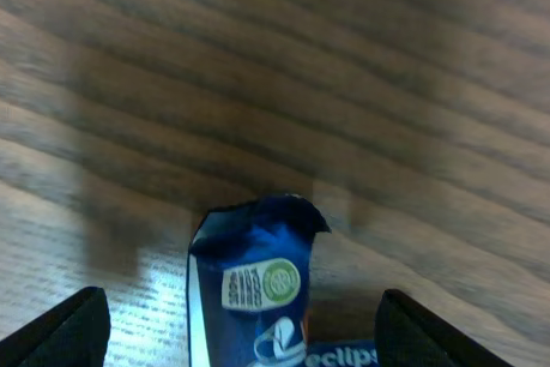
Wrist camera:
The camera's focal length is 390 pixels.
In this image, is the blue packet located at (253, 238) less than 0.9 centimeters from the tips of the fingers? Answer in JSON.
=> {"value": false}
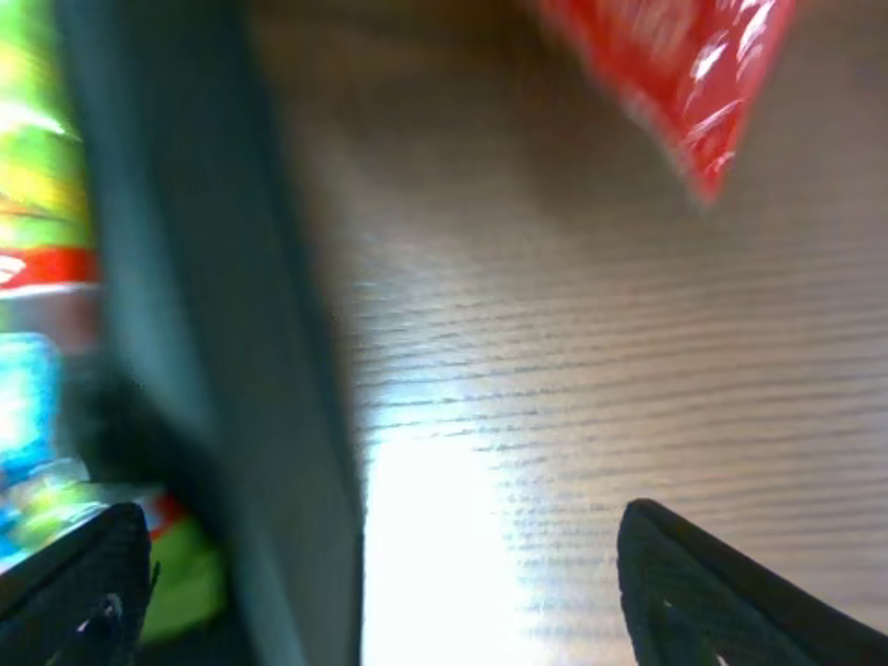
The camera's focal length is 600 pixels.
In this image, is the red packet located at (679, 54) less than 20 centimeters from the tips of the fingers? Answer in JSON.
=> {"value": true}
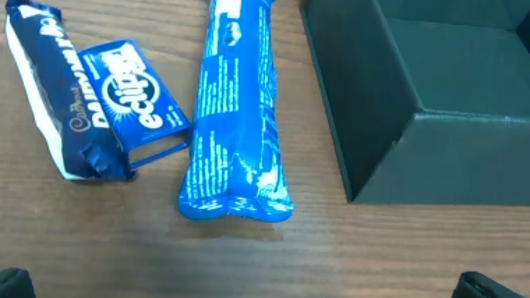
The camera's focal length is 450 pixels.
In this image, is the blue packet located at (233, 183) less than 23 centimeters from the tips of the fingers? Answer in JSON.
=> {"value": true}
